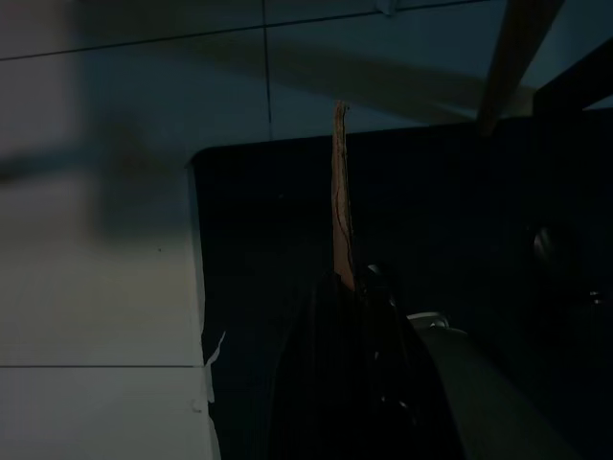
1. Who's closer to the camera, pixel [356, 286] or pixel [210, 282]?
Pixel [356, 286].
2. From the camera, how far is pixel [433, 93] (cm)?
About 62.9 cm.
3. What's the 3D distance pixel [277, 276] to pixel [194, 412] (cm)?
About 28.1 cm.
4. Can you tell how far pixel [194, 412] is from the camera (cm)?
About 67.1 cm.
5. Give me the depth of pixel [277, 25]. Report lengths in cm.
About 67.0 cm.
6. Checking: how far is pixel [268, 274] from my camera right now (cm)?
About 65.9 cm.
